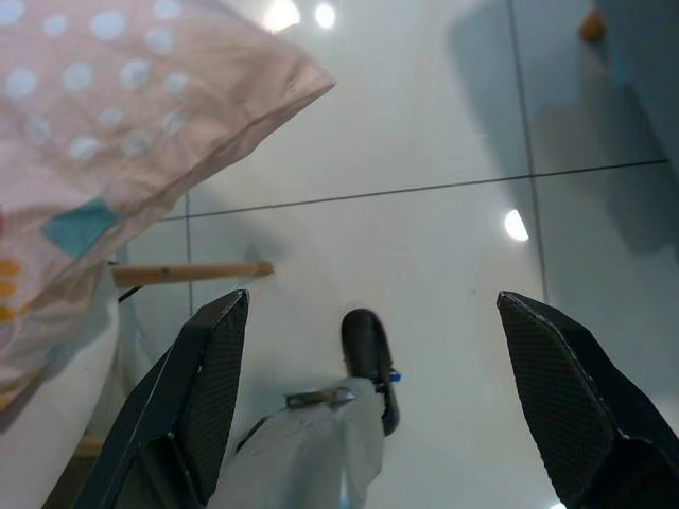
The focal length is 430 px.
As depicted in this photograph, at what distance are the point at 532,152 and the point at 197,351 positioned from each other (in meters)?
0.706

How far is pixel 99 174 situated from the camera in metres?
0.278

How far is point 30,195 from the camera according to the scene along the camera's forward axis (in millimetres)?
259

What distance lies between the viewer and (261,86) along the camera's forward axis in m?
0.301

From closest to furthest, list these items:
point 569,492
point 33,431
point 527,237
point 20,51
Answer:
point 569,492 < point 20,51 < point 33,431 < point 527,237

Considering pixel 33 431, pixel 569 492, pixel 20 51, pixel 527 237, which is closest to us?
pixel 569 492

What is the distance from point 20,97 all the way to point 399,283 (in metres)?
0.539

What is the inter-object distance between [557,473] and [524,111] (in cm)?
70.8

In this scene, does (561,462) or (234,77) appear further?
(234,77)

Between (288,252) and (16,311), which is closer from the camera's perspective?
(16,311)

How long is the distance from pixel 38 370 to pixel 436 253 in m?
0.536

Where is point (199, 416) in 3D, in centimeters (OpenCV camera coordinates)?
(-2.5, 2.9, 7.6)

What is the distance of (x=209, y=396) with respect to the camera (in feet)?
0.266

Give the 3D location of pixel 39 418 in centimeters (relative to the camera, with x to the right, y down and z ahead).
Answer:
(-26.6, 14.9, 38.0)

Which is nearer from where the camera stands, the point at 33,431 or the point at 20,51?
the point at 20,51

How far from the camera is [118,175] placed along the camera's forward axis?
0.283m

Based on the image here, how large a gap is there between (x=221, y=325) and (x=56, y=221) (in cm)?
23.5

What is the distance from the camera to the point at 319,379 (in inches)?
26.95

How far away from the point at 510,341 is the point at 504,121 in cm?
66.8

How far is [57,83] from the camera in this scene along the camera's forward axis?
0.862ft

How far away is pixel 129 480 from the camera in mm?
63

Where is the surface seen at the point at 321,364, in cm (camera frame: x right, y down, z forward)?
(-2.9, 18.2, 69.0)

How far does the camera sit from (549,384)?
8.7cm
